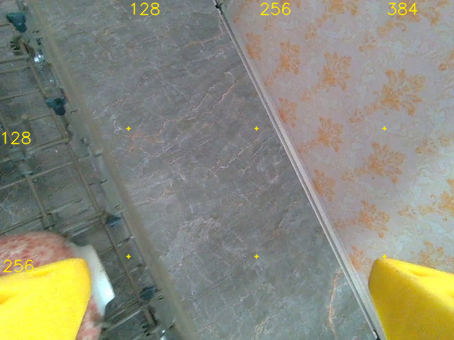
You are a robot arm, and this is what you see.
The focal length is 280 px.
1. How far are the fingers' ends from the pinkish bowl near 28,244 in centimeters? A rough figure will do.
16 cm
